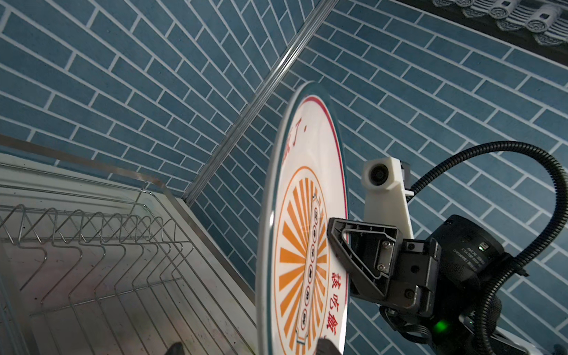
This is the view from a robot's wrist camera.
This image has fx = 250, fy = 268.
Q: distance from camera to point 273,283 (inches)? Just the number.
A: 3.4
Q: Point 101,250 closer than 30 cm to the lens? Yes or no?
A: no
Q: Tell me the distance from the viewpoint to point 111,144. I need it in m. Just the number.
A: 0.561
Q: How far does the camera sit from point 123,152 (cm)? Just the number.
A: 59.7
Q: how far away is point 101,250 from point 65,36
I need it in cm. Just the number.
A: 35.2
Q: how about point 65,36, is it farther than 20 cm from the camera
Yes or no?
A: yes
